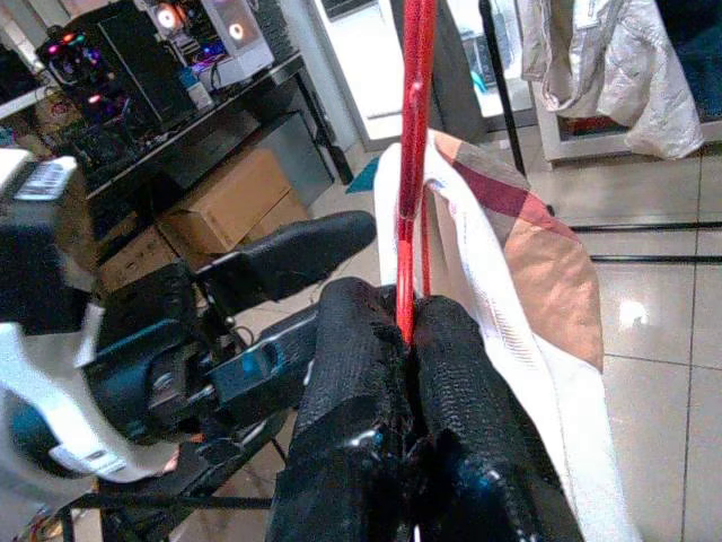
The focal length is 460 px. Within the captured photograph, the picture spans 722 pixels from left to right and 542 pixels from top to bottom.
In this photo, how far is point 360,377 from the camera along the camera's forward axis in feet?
0.208

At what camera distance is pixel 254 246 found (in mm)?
190

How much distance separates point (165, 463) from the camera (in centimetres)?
15.3

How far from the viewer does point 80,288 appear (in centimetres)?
12.8

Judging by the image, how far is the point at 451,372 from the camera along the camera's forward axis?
6.5 centimetres

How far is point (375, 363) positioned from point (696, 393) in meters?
1.020

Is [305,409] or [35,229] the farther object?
[35,229]

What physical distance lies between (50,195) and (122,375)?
5.6cm

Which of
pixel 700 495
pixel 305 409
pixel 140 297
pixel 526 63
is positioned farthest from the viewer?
pixel 526 63

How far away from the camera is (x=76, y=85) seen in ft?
4.509

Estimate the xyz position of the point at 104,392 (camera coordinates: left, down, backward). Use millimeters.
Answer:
(77, 39, -138)

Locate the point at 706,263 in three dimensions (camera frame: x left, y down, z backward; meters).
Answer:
(-0.767, -0.001, -0.999)

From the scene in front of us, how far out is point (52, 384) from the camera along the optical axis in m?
0.128

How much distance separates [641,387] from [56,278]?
101.2 cm

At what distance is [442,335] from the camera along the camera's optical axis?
0.074m

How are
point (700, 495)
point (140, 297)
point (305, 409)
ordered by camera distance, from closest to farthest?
point (305, 409) → point (140, 297) → point (700, 495)

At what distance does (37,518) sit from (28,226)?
104 millimetres

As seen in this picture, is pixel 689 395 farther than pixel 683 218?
No

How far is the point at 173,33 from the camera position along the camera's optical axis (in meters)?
1.546

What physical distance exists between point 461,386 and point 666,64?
3.112ft

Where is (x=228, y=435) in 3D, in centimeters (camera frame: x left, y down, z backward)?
(4.1, 5.3, -14.2)

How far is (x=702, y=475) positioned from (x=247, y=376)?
3.045 feet
